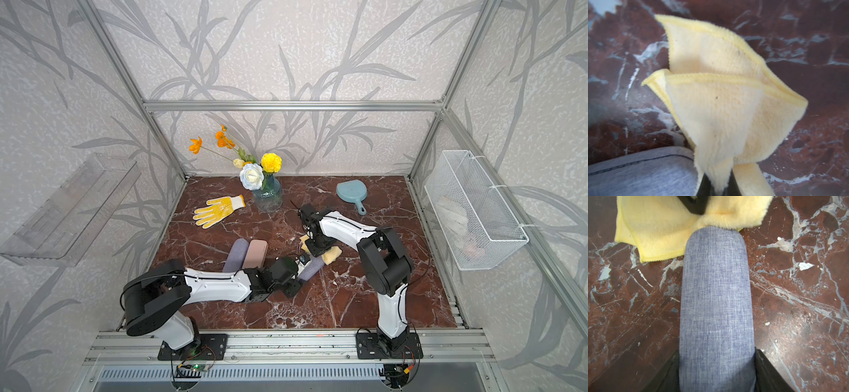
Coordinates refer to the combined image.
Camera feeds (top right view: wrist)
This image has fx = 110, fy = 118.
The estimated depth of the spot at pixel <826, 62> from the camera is 11.1 centimeters.
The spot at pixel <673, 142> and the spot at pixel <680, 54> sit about 8.8 centimeters from each other.
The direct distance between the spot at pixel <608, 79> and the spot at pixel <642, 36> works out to 4.7 centimeters.
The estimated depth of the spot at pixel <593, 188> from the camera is 8.9 centimeters.
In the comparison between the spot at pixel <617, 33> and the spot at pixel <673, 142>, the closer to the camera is the spot at pixel <617, 33>.
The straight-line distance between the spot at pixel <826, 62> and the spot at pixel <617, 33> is 18.8 centimeters.
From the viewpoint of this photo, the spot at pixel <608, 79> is 9.4 centimeters away.
